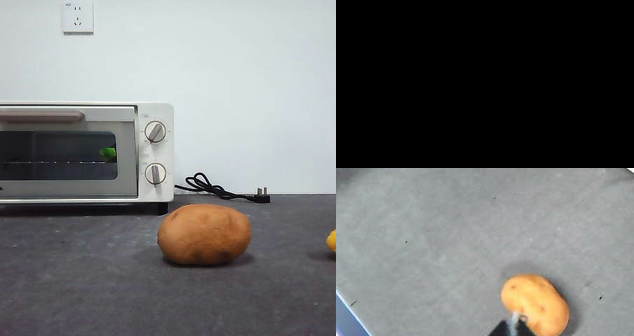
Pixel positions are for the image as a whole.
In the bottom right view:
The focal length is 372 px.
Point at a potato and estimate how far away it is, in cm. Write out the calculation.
Pixel: (535, 305)
Opposite edges: (510, 279), (566, 328)
Span in the image = √((566 − 510)² + (328 − 279)²) = 74 px
Real span ≈ 9.0 cm
Distance from the camera = focal length × real span ÷ span in the image = 372 × 9.0 ÷ 74 = 45.2 cm
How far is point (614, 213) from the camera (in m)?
0.546
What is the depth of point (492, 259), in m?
0.521
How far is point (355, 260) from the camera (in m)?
0.525
